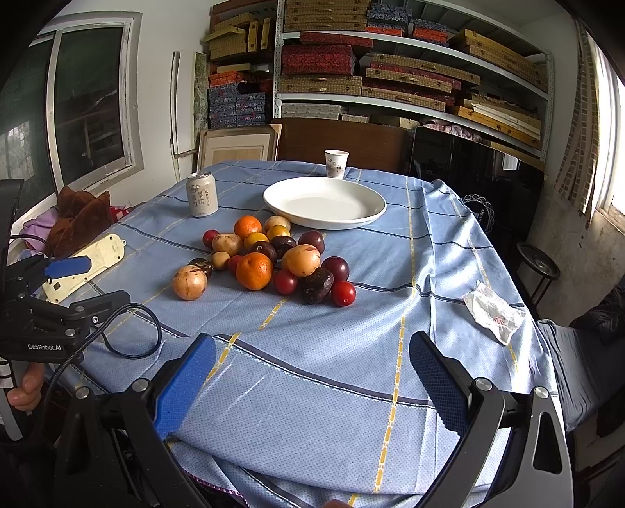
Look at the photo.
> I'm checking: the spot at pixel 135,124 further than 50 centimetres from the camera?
yes
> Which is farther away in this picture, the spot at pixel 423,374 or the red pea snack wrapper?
red pea snack wrapper not found
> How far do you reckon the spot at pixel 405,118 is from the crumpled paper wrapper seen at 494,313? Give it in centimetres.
145.2
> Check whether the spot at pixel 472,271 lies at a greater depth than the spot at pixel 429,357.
yes
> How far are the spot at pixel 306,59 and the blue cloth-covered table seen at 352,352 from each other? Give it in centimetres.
156.9
